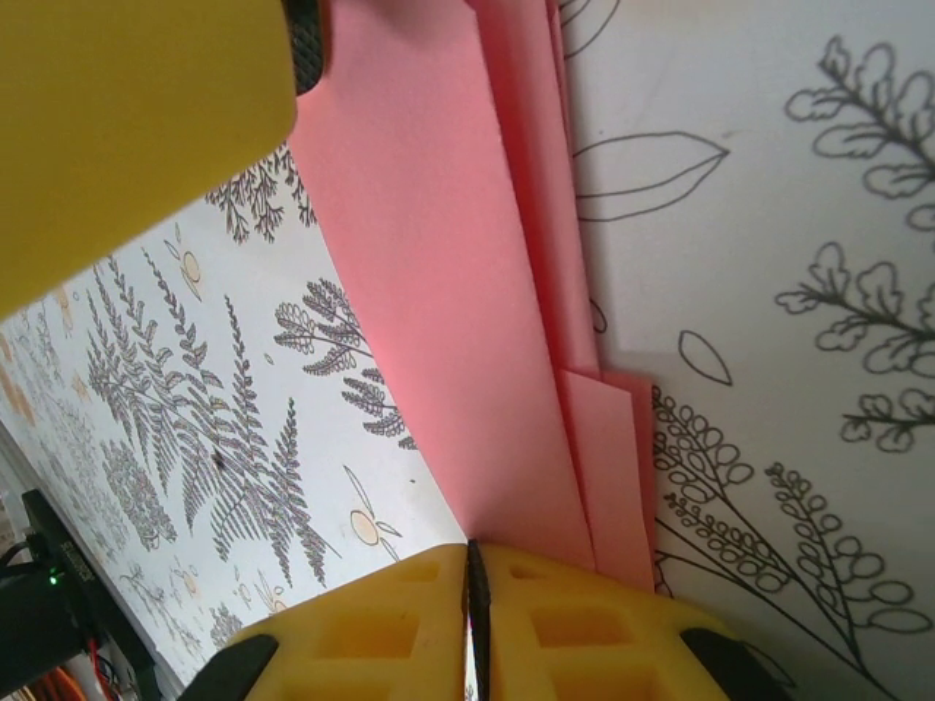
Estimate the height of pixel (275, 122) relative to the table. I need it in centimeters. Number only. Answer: 2.6
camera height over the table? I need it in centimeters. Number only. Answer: 5.7
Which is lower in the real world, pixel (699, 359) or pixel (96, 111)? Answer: pixel (699, 359)
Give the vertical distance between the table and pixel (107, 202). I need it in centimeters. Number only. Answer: 4.2
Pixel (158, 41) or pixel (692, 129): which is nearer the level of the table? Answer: pixel (692, 129)
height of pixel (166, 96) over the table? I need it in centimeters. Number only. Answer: 3.6
